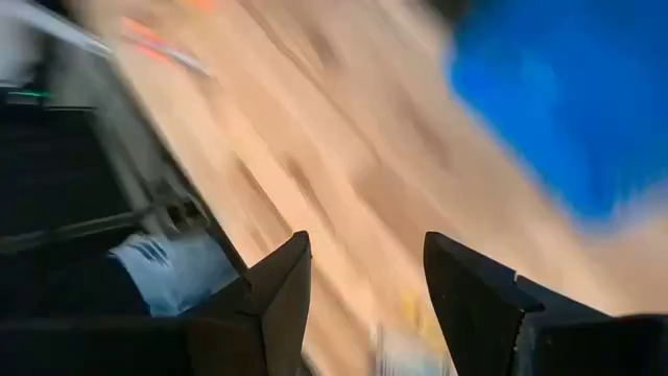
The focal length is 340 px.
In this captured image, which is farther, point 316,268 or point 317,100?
point 316,268

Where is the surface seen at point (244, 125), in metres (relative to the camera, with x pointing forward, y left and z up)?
(0.366, 0.104, 0.067)

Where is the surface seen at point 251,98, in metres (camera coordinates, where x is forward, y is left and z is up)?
(0.354, 0.094, 0.094)

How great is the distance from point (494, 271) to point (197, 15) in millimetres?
418

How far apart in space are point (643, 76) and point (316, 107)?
22.6 cm

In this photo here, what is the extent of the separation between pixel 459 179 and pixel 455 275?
0.180m

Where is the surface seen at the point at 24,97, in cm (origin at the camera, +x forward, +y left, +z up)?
(62.7, 59.2, 16.9)

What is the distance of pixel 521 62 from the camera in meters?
0.190

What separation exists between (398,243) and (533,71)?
161 mm

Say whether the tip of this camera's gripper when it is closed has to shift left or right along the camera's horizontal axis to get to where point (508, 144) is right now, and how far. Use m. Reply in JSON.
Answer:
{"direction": "right", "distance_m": 0.079}

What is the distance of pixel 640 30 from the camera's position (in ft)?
0.596

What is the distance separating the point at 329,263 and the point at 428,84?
0.620ft

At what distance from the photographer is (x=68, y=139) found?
2.103 ft

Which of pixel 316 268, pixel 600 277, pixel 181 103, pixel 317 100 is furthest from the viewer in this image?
pixel 181 103

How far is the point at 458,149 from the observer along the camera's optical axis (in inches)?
9.73

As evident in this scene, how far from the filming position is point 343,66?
28.7 centimetres

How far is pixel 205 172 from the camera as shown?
41.9cm

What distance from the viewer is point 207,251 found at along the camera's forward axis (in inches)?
15.70

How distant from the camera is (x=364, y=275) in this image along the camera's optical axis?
0.312 meters

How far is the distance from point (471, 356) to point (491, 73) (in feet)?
0.504

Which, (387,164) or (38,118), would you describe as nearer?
(387,164)

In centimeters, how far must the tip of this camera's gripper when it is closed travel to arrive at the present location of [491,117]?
11.3

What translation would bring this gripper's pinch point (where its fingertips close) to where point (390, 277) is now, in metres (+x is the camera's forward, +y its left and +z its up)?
(0.189, -0.034, -0.060)

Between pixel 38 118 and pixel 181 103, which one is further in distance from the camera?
pixel 38 118

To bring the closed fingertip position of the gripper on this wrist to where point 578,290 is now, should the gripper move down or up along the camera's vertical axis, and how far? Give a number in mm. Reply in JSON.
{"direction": "down", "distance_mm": 49}

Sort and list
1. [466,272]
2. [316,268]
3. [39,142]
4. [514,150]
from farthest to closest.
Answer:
[39,142] → [316,268] → [514,150] → [466,272]

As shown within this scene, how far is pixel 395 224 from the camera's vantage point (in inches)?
11.27
